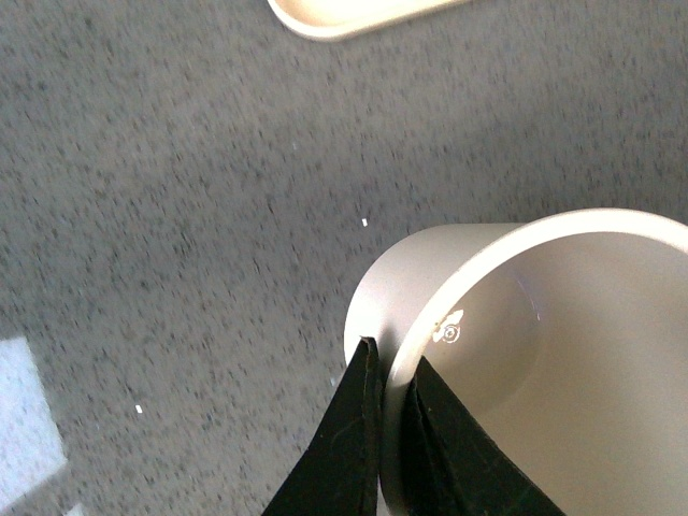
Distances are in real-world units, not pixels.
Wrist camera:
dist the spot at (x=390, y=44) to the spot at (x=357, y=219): 10 cm.
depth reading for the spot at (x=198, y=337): 22 cm.
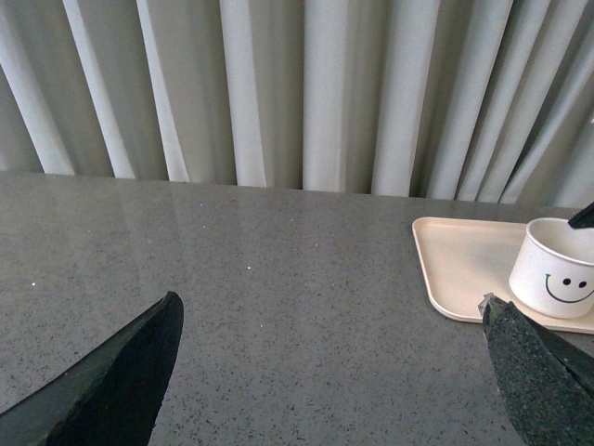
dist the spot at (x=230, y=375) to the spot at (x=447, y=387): 20 cm.
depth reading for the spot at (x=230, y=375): 35 cm.
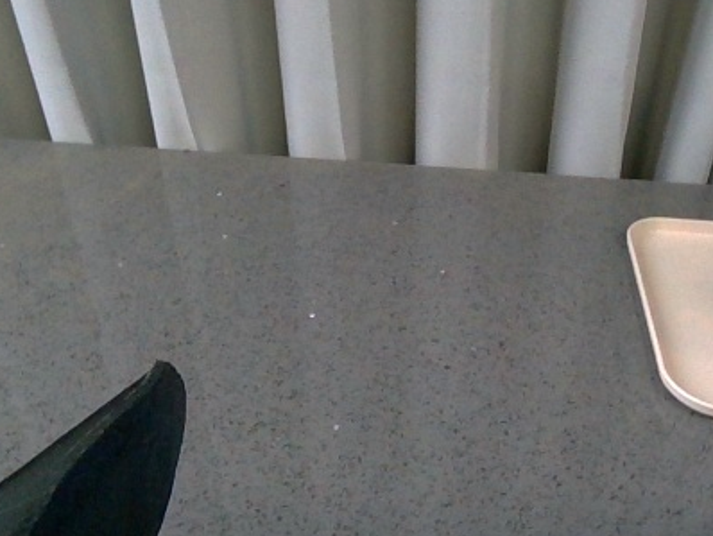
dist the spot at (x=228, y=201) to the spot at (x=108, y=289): 15 cm.
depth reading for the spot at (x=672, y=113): 64 cm.
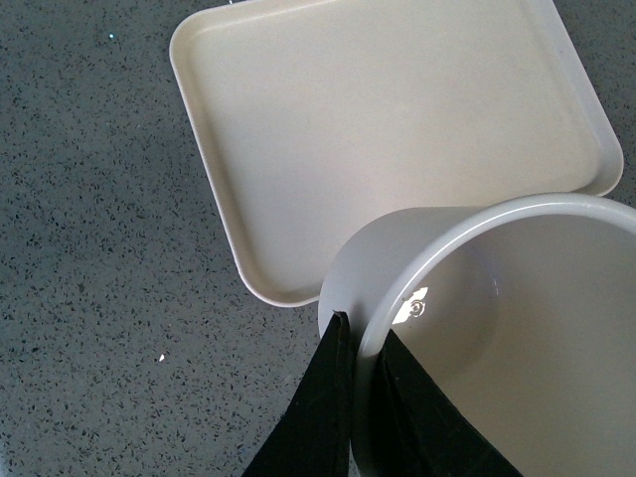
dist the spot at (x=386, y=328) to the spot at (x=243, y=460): 20 cm.
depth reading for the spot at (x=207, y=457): 23 cm.
